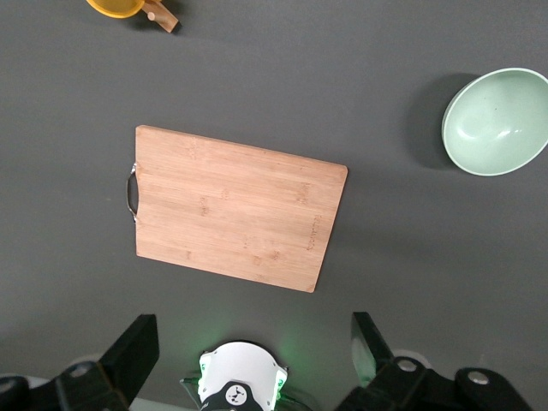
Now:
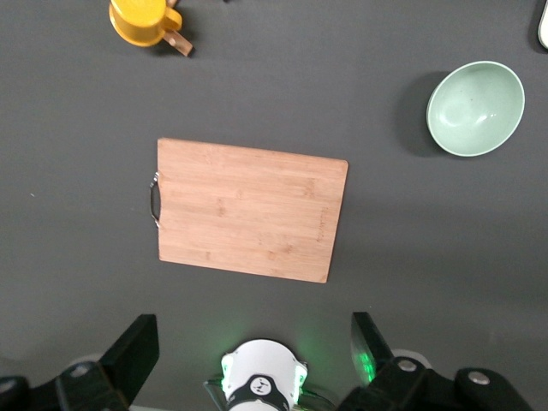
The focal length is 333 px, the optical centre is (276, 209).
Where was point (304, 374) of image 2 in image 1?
[284, 378]
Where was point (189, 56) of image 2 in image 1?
[174, 33]
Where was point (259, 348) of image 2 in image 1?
[238, 352]
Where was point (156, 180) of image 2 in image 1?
[133, 171]
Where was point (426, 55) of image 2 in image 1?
[450, 53]
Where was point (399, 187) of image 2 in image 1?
[402, 199]
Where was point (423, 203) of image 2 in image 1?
[426, 218]
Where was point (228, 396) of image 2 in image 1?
[202, 400]
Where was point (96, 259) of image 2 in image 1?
[69, 248]
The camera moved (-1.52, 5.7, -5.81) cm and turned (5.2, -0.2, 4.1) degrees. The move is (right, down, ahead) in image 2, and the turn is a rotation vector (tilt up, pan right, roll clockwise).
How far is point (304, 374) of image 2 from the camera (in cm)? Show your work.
Match in image 1: (284, 378)
Lens distortion: small
With the camera's turn undone = (284, 378) rotated by (-5.2, 0.2, -4.1) degrees = (299, 417)
Parallax in y = 417 − 374 = 43 px
Pixels from centre = 417 − 209 = 208 px
Depth = (focal length × move down − pixels from centre × move ahead) ÷ parallax = (333 × 5.7 − 208 × (-5.81)) ÷ 43 = (1898.1 − (-1208.48)) ÷ 43 = 3106.58 ÷ 43 = 72.2 cm
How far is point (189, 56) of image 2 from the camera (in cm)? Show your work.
Match in image 1: (174, 33)
Lens distortion: small
With the camera's turn undone = (174, 33) rotated by (-5.2, 0.2, -4.1) degrees = (169, 77)
Parallax in y = 77 − 56 = 21 px
Pixels from centre = 77 − 209 = -132 px
Depth = (focal length × move down − pixels from centre × move ahead) ÷ parallax = (333 × 5.7 − (-132) × (-5.81)) ÷ 21 = (1898.1 − 766.92) ÷ 21 = 1131.18 ÷ 21 = 53.9 cm
